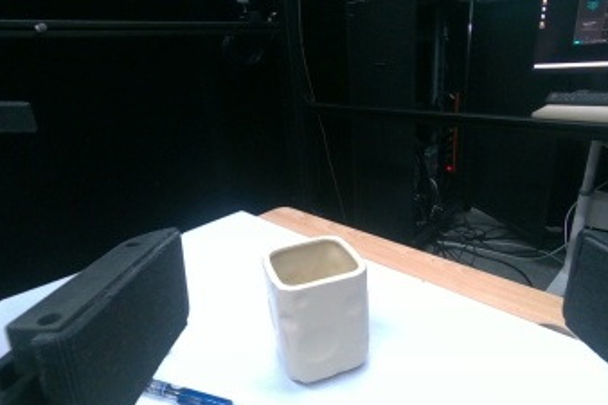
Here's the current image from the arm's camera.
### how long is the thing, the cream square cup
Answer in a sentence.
The real-world length of the cream square cup comes to approximately 12.4 centimetres.

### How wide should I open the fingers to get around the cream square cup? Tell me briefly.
The cream square cup has a width of 8.1 centimetres.

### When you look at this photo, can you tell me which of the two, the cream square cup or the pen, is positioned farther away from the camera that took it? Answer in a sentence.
Between the cream square cup and the pen, the more distant from the lens is the cream square cup.

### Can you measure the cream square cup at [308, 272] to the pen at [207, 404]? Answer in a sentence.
In the real scene, the cream square cup at [308, 272] and the pen at [207, 404] are separated by 14.7 centimetres, point to point.

